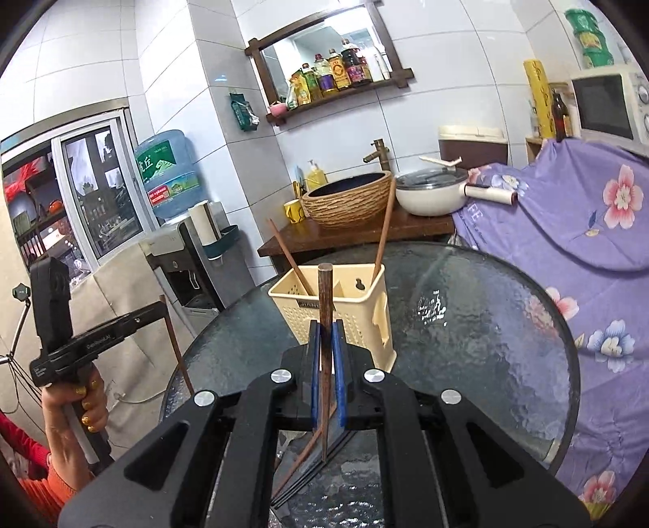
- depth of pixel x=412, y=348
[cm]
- It's roughly 36.3 centimetres from the lens.
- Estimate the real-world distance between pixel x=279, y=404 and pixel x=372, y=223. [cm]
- My estimate is 88.4 centimetres.
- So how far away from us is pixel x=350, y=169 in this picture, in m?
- 1.226 metres, roughly.
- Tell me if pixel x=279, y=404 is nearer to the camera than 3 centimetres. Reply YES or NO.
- NO
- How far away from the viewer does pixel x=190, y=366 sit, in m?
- Somewhere near 0.473 metres.
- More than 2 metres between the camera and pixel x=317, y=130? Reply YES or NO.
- NO
